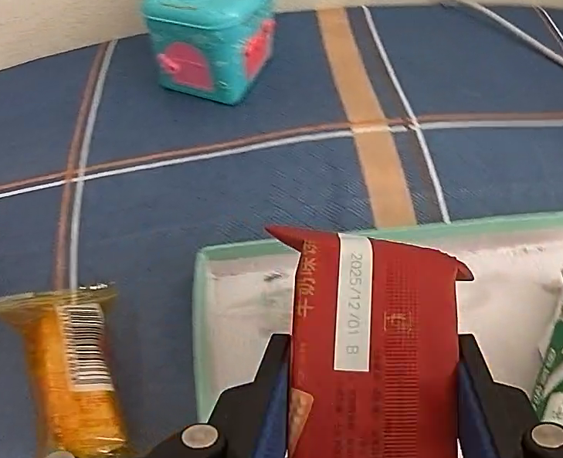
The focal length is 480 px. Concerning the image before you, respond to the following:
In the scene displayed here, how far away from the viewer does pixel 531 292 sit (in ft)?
0.840

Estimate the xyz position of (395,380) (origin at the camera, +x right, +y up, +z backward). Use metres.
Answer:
(0.026, -0.035, -0.104)

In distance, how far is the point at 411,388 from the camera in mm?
103

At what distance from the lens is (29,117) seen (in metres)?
0.348

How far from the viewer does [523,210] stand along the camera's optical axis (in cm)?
28.4

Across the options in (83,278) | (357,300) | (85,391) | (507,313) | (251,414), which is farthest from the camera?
(83,278)

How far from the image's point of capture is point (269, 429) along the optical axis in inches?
3.40

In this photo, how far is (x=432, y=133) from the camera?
0.315 m

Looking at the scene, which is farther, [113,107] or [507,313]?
[113,107]

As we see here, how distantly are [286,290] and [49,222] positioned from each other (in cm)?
16.7

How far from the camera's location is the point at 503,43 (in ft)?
1.234

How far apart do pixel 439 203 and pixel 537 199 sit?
0.238 feet

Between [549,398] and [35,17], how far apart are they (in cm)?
47.7

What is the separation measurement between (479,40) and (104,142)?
329mm

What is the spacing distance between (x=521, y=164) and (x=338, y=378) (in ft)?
0.868

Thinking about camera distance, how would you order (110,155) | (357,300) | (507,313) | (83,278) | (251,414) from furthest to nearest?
(110,155) → (83,278) → (507,313) → (357,300) → (251,414)

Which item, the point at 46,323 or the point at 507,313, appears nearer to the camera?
the point at 46,323

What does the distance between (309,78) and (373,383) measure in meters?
0.290

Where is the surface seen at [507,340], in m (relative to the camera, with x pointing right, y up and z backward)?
(0.126, -0.065, -0.242)

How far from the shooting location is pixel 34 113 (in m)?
0.349

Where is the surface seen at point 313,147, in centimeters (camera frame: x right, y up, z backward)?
(2.1, 5.4, -31.2)

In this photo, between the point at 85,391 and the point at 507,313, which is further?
the point at 507,313

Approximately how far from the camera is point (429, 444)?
0.315 feet
